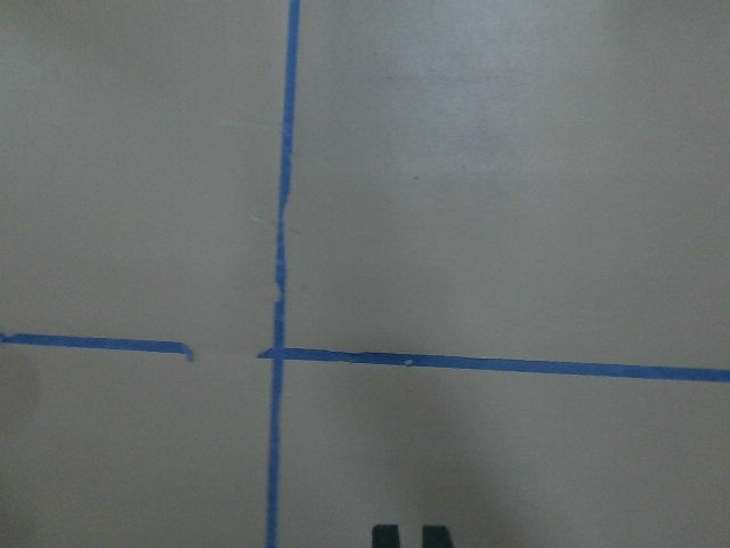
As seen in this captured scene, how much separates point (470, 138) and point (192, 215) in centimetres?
25.7

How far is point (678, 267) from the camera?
42.0cm

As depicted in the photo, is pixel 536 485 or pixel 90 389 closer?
pixel 536 485

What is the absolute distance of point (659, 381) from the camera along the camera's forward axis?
418 mm

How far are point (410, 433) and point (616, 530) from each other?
178 millimetres

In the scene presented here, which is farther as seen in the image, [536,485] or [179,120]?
[179,120]

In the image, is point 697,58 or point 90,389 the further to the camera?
point 90,389

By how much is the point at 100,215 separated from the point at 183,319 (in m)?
0.128

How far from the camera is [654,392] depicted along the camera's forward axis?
0.418 m

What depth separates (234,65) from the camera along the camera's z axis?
48.0cm

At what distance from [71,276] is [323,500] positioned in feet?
1.019

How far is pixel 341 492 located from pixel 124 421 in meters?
0.208

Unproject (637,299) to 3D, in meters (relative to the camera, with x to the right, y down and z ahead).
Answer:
(0.219, 0.022, 0.423)

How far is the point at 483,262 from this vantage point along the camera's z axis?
0.441 metres

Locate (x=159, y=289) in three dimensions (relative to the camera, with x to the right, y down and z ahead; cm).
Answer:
(-18.8, 1.6, 48.1)

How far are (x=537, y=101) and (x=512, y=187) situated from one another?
7.6cm

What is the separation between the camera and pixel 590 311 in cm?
42.8

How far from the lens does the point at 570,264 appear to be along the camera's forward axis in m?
0.432

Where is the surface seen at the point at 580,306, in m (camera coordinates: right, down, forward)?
(0.175, 0.028, 0.429)

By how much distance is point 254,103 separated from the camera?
47.6cm

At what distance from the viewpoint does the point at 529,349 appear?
0.433 meters
